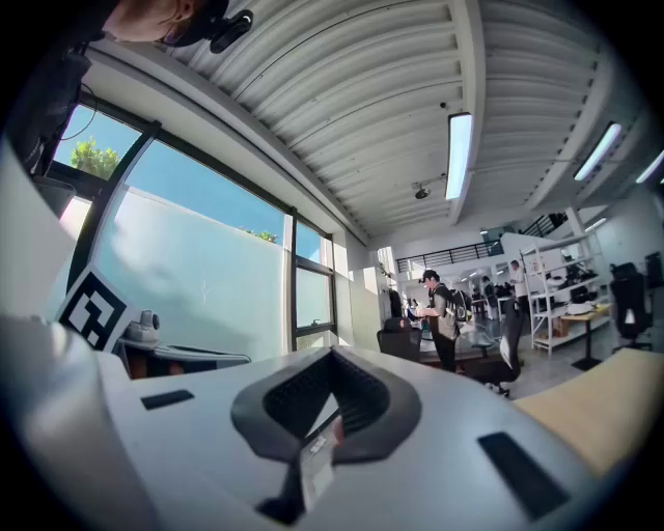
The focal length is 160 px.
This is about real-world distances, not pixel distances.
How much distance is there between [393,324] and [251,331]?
151.3cm

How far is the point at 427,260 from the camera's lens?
4720mm

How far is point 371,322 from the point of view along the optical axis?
6.634 ft

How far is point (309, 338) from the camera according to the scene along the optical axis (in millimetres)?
1941

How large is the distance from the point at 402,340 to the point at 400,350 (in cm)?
10.5

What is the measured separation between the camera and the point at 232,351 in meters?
1.05

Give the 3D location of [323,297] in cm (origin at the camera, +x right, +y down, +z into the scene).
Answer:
(-14.3, 41.6, 223.5)

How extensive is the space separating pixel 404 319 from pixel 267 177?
7.040 feet

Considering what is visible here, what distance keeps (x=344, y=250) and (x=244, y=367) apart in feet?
8.04

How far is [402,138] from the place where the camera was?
126.3cm

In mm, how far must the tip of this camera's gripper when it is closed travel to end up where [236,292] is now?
1361

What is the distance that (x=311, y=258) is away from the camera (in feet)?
7.45

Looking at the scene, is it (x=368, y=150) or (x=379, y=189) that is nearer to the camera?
(x=368, y=150)

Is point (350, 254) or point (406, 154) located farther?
point (350, 254)

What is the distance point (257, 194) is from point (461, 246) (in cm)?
569.0

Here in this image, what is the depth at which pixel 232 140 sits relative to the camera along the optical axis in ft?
3.06

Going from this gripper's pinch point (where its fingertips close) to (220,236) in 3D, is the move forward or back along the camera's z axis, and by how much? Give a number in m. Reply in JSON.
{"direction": "forward", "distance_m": 1.027}

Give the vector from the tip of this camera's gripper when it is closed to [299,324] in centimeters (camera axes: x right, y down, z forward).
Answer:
(-38.4, 59.4, 163.4)

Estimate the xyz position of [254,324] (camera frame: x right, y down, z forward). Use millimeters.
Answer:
(-708, 504, 1289)

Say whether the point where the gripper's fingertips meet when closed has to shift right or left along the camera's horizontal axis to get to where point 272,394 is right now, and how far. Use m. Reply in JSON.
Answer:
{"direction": "left", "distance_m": 0.020}

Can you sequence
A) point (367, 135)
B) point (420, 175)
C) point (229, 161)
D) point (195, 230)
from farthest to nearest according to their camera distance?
point (420, 175) > point (367, 135) > point (229, 161) > point (195, 230)

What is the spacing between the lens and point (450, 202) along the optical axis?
2.23 m

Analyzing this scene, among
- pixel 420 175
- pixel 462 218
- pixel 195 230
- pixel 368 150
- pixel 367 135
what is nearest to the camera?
pixel 195 230

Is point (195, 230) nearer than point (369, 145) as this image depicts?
Yes

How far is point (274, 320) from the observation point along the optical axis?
4.853 ft

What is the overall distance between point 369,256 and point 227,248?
3023mm

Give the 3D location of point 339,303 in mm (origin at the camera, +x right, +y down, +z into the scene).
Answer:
(101, 531, 2338)
